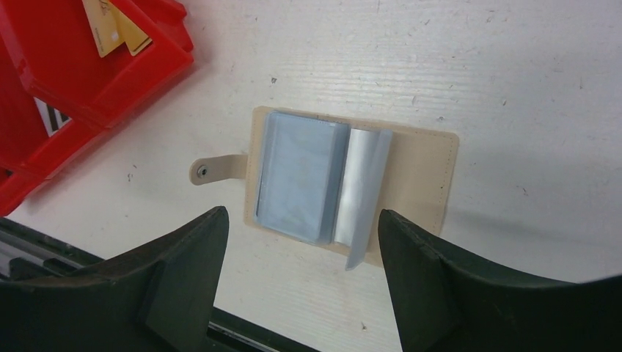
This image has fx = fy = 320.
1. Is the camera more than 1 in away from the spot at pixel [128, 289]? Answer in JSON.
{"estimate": true}
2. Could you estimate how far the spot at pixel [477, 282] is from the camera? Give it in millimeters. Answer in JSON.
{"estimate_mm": 64}
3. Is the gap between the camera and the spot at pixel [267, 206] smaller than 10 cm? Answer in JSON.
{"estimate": false}
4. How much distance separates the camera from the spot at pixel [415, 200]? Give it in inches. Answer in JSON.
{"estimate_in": 8.9}
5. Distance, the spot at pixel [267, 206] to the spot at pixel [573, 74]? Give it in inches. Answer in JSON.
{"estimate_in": 8.7}
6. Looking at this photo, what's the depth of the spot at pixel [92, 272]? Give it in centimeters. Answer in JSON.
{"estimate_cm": 7.4}
